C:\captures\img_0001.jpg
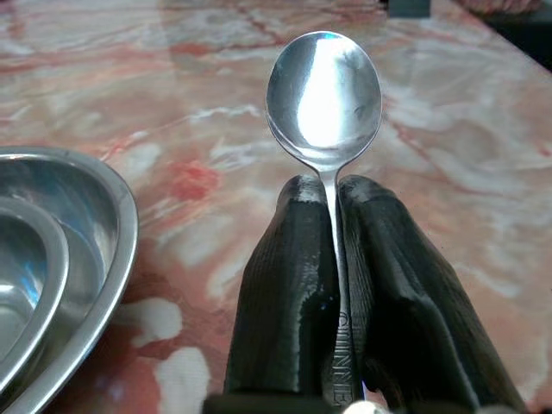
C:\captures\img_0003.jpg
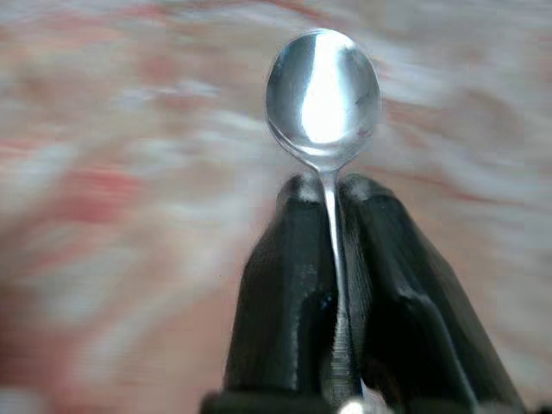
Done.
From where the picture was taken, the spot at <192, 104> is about 248 millimeters away.
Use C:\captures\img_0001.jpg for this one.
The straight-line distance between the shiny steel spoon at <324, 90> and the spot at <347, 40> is 20 millimeters.
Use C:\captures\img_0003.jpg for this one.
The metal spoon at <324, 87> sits 118 millimeters from the camera.
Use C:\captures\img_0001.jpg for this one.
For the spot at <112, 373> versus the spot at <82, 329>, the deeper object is the spot at <112, 373>.
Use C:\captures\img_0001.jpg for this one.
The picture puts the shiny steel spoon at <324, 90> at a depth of 123 millimeters.
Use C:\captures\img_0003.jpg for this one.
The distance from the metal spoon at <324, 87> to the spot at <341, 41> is 17 millimeters.
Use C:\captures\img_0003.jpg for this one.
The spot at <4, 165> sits 210 millimeters from the camera.
